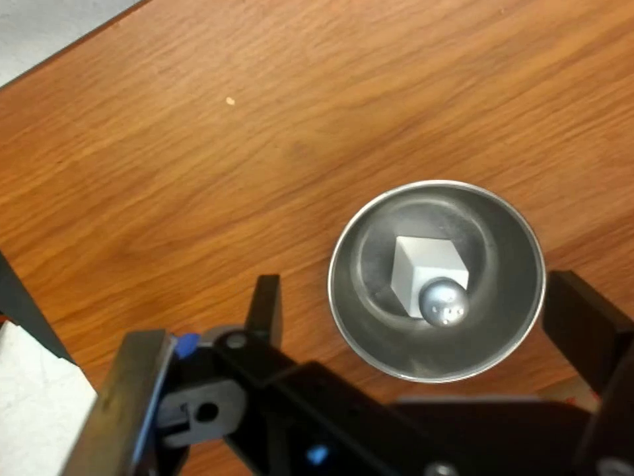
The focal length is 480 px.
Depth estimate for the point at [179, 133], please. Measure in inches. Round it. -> 12 in
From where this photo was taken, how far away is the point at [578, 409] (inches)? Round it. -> 4 in
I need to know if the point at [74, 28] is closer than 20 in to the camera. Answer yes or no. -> no
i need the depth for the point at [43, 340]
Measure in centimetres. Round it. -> 111 cm
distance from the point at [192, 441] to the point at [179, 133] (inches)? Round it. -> 9 in
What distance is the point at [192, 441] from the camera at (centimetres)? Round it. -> 11 cm
